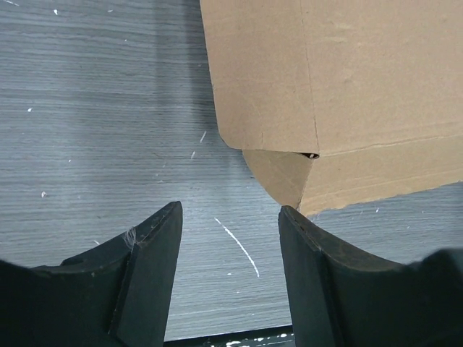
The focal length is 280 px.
The box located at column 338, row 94 on the left side of the tool? nope
Along the line the hand is pointing, how far ahead of the fingertips does the box lie? Reply in plain English. Roughly 6.5cm.
